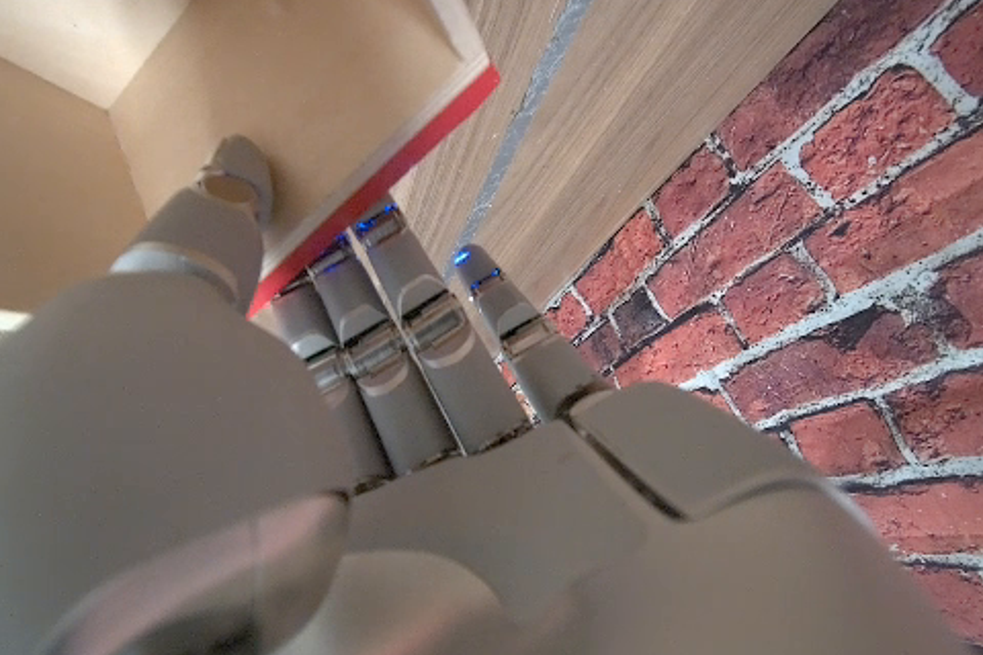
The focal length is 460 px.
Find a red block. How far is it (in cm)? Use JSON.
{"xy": [949, 514], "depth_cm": 37.8}
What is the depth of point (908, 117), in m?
0.335
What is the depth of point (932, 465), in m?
0.379
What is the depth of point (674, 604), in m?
0.052
